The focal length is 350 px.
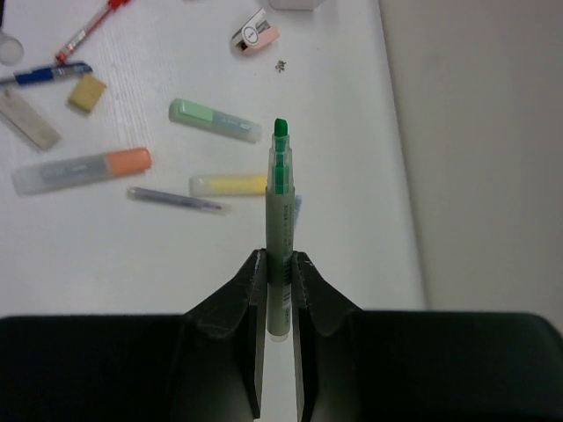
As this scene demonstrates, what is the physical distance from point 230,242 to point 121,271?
0.130m

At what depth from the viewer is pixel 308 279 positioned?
0.106 metres

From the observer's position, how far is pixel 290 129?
0.498 metres

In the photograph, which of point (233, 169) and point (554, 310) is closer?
point (233, 169)

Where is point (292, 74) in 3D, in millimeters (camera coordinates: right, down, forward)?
(21, -198, 506)

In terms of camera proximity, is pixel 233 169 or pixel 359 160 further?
pixel 359 160

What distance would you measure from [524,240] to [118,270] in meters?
0.561

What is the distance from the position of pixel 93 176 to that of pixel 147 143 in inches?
2.71

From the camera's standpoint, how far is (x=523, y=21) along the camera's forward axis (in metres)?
0.471

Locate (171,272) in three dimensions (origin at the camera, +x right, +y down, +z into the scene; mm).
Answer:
(-120, 70, 386)

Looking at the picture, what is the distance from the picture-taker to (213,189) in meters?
0.416

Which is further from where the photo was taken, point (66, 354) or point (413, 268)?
point (413, 268)

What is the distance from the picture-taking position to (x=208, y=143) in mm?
421

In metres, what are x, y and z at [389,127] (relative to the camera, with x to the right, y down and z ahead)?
(0.204, -0.152, 0.636)

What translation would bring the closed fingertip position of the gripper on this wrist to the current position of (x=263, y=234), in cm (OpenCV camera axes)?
(-2.0, 1.2, 31.2)

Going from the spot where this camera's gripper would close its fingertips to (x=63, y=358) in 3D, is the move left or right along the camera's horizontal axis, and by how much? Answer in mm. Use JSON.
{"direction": "left", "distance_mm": 20}

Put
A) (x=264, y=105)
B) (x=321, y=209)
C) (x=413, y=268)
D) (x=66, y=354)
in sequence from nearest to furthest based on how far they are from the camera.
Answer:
(x=66, y=354), (x=264, y=105), (x=321, y=209), (x=413, y=268)

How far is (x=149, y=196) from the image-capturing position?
14.60 inches

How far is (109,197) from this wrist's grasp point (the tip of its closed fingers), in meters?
0.270

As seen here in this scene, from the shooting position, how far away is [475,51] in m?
0.525

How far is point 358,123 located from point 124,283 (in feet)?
1.422

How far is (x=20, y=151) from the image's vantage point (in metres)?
0.312

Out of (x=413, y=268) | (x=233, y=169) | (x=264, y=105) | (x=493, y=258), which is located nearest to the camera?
(x=233, y=169)

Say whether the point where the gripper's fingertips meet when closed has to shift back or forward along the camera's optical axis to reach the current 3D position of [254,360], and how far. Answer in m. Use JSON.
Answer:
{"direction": "back", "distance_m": 0.057}

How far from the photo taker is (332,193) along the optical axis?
540mm

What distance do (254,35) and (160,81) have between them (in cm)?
13.7

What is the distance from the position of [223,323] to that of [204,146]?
0.368 metres
